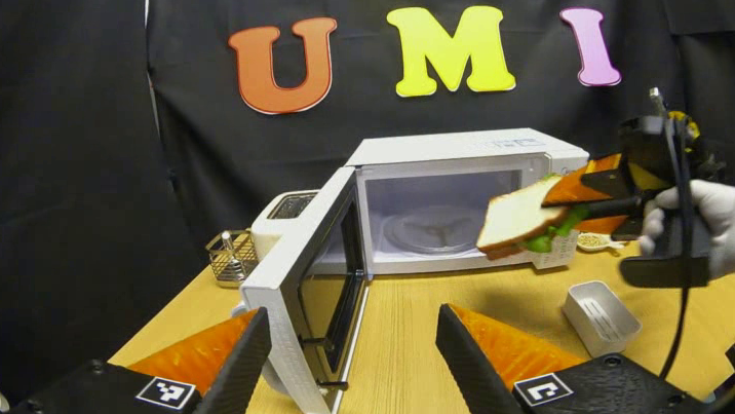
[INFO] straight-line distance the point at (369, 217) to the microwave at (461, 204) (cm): 27.2
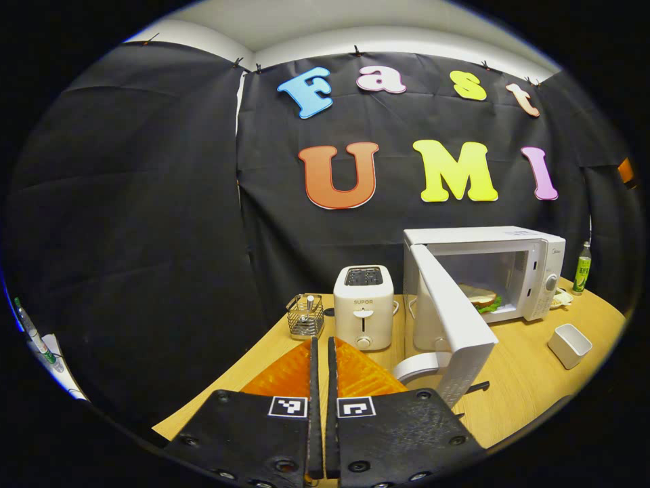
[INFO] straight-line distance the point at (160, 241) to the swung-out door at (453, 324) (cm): 69.6
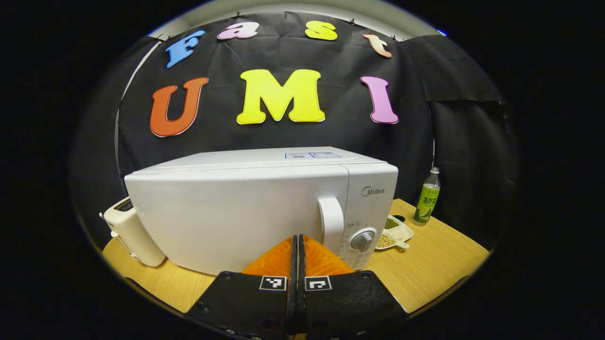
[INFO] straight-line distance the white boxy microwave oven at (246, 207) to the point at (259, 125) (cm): 46.4
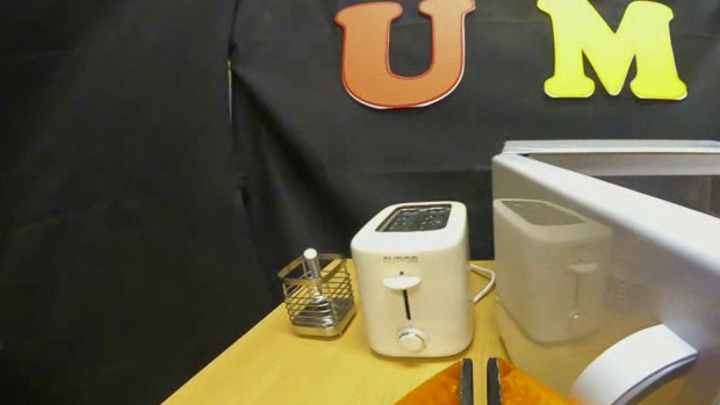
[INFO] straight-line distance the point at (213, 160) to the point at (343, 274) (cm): 44.7
